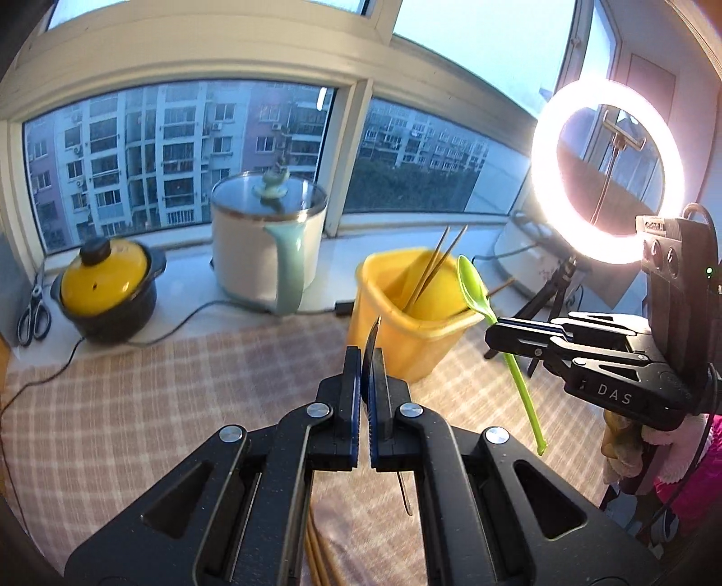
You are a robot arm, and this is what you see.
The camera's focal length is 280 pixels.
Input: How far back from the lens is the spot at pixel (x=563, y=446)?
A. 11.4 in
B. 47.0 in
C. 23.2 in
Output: A. 11.4 in
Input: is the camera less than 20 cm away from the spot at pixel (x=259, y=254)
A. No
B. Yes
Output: A. No
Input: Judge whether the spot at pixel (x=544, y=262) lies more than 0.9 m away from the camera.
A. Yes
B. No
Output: B. No
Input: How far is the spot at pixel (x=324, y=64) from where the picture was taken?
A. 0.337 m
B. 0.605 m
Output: A. 0.337 m
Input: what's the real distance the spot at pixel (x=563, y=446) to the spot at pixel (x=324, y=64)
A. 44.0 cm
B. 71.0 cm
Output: B. 71.0 cm
